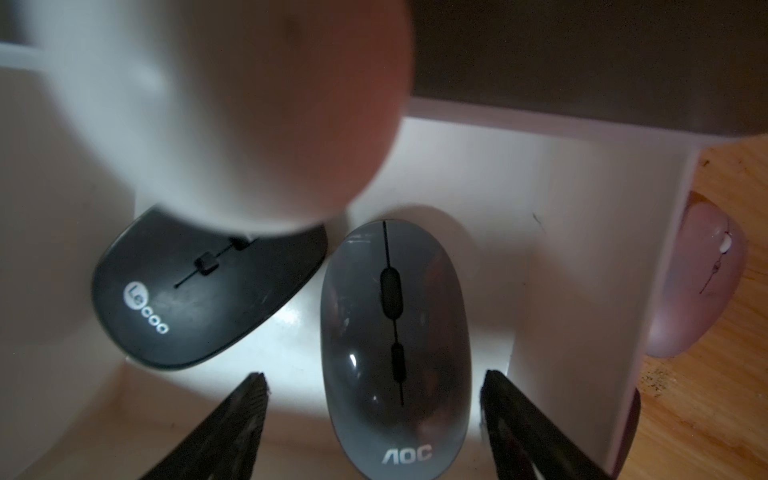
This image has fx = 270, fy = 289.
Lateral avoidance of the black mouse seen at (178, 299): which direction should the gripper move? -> Right
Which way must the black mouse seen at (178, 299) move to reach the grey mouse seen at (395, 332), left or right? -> Right
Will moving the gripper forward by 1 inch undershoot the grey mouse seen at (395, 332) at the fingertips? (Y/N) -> N
